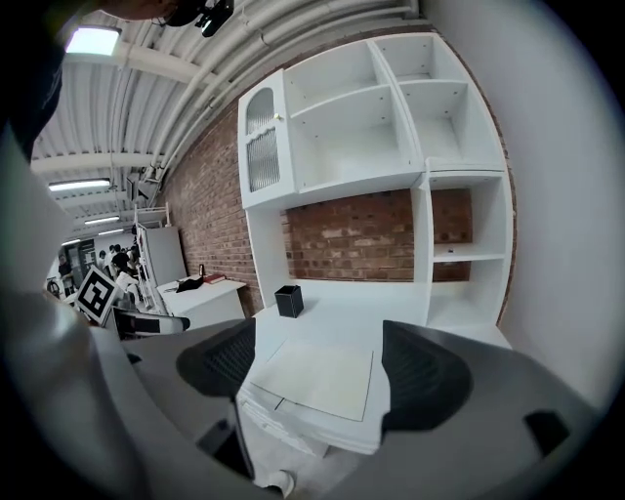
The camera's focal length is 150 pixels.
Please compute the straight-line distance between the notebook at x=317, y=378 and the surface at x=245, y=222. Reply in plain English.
A string stretched from the notebook at x=317, y=378 to the surface at x=245, y=222 would measure 114.3 centimetres.
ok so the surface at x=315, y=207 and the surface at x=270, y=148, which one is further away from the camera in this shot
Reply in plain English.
Between the surface at x=270, y=148 and the surface at x=315, y=207, the one that lies farther from the camera is the surface at x=315, y=207.
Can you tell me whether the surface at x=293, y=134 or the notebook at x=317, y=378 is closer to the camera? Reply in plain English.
The surface at x=293, y=134 and the notebook at x=317, y=378 differ in depth, and the closer of them is the notebook at x=317, y=378.
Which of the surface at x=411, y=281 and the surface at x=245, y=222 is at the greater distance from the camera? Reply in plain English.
Of the surface at x=411, y=281 and the surface at x=245, y=222, the camera is farther from the surface at x=245, y=222.
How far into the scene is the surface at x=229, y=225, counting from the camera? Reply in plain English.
The camera depth at the surface at x=229, y=225 is 124.3 centimetres.
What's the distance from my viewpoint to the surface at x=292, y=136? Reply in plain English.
The surface at x=292, y=136 has a depth from the camera of 49.0 centimetres.
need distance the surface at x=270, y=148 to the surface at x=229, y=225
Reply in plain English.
The surface at x=229, y=225 lies at a distance from the surface at x=270, y=148 of about 96.9 centimetres.
